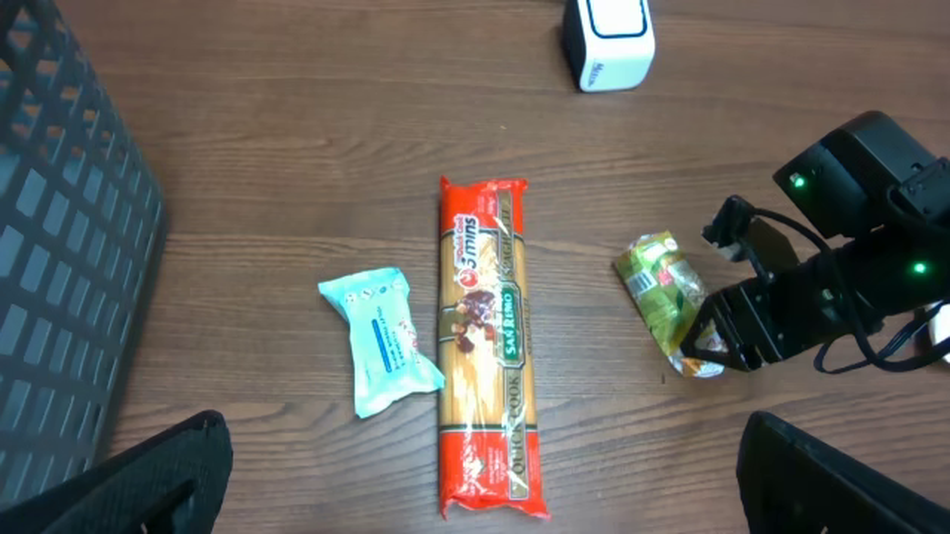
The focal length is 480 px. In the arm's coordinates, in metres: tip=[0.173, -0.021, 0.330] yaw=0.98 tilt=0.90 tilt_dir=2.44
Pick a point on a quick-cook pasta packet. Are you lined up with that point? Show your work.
Quick-cook pasta packet: pixel (490, 454)
Where the gripper would land if lowered straight down: (416, 476)
Error right in the image ≈ 0.057 m
Error up in the image ≈ 0.017 m
Image right, in the arm's axes = (cos(yaw), sin(yaw)) = (cos(0.98), sin(0.98)) = (0.557, 0.830)
Image up, in the arm's axes = (-sin(yaw), cos(yaw)) = (-0.830, 0.557)
Move = error right × image right + error up × image up = 0.057 × (0.557, 0.830) + 0.017 × (-0.830, 0.557) = (0.018, 0.057) m
Goal = tip + move = (0.173, -0.021) + (0.018, 0.057) = (0.191, 0.036) m
Length of the move = √(0.018² + 0.057²) = 0.060 m
Lined up (within 0.02 m)? 0.060 ≥ 0.02, so no
